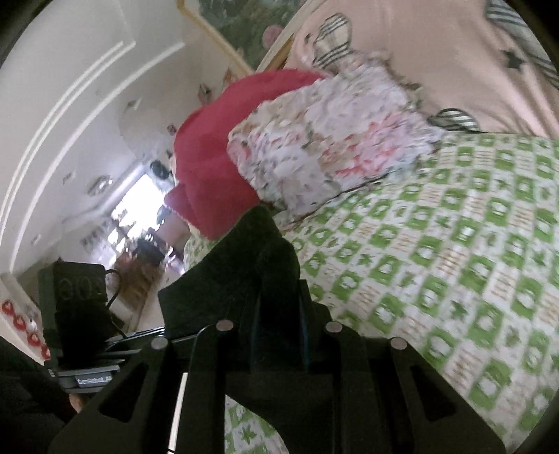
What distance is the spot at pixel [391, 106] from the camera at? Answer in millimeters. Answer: I'd say 321 mm.
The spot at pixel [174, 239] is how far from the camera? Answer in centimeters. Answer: I'd say 251.8 cm.
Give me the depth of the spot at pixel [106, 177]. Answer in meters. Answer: Approximately 3.241 m.
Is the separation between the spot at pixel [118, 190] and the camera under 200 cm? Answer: no
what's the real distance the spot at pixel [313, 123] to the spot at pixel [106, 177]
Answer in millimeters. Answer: I'd say 4612 mm.
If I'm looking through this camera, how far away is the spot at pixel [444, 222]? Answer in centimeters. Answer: Estimated at 22.7 cm.
